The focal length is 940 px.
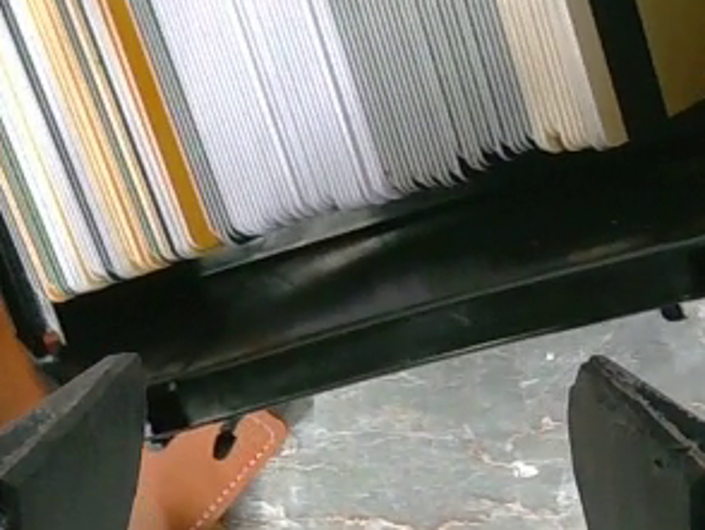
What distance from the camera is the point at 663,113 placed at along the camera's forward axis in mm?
171

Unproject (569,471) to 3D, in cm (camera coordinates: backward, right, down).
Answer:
(-22.8, 5.3, 5.0)

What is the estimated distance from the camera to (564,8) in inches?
6.15

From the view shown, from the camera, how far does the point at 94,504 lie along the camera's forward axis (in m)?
0.120

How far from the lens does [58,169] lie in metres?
0.183

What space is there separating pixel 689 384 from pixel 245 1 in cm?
13.1

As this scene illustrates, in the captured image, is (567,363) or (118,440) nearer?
(118,440)

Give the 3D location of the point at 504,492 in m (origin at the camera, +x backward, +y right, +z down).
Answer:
(-0.233, 0.038, 0.057)

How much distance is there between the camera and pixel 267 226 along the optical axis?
17.9 centimetres

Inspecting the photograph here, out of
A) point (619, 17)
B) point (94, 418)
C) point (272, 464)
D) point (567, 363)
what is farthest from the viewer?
point (272, 464)

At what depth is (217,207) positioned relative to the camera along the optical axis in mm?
179

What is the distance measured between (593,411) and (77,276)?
4.19 inches

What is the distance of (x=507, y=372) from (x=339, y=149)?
80mm

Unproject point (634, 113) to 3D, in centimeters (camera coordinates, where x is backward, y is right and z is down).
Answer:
(-16.8, 5.1, -2.7)

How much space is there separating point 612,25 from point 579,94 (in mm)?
15

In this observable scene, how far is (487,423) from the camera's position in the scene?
0.229 metres

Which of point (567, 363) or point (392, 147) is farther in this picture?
point (567, 363)

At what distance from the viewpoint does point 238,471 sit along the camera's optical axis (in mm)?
235

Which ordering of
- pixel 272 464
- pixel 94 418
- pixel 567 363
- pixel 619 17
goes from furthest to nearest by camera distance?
pixel 272 464 → pixel 567 363 → pixel 619 17 → pixel 94 418

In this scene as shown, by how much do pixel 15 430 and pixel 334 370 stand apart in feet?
0.171

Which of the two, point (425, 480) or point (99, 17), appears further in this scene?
point (425, 480)

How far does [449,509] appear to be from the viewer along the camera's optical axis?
9.33 inches

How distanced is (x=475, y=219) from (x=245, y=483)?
0.335ft
